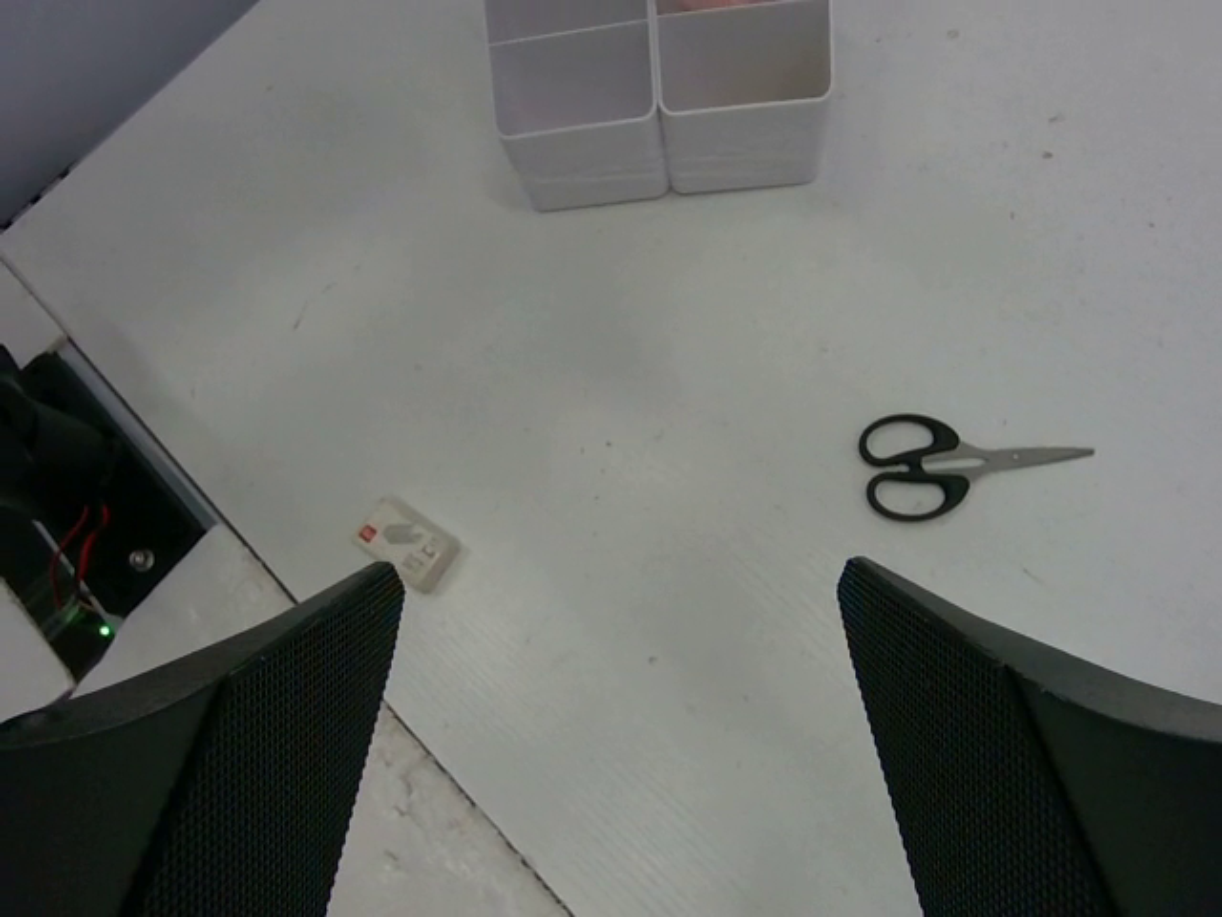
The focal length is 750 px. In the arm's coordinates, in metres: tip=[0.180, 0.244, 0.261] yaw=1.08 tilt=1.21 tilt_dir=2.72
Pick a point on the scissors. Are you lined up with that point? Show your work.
Scissors: pixel (955, 467)
Spot straight below the gripper: (715, 663)
Gap right in the picture: about 0.129 m
Gap up in the picture: about 0.098 m
Picture right, in the arm's axes = (cos(yaw), sin(yaw)) = (cos(1.08), sin(1.08)) = (0.471, 0.882)
Picture up, in the arm's axes = (-sin(yaw), cos(yaw)) = (-0.882, 0.471)
Move = gap right * picture right + gap up * picture up = 0.129 * (0.471, 0.882) + 0.098 * (-0.882, 0.471) = (-0.026, 0.160) m
Goal = tip + move = (0.180, 0.244) + (-0.026, 0.160) = (0.154, 0.404) m
Distance to move = sqrt((-0.026)^2 + 0.160^2) = 0.162 m
Lined up (within 0.02 m)? 0.162 >= 0.02, so no
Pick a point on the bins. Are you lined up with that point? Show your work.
Bins: pixel (661, 98)
Spot straight below the gripper: (715, 663)
Gap right in the picture: about -0.013 m
Gap up in the picture: about 0.291 m
Picture right, in the arm's axes = (cos(yaw), sin(yaw)) = (cos(1.08), sin(1.08)) = (0.471, 0.882)
Picture up, in the arm's axes = (-sin(yaw), cos(yaw)) = (-0.882, 0.471)
Move = gap right * picture right + gap up * picture up = -0.013 * (0.471, 0.882) + 0.291 * (-0.882, 0.471) = (-0.263, 0.126) m
Goal = tip + move = (0.180, 0.244) + (-0.263, 0.126) = (-0.083, 0.370) m
Distance to move = sqrt((-0.263)^2 + 0.126^2) = 0.292 m
Lined up (within 0.02 m)? 0.292 >= 0.02, so no
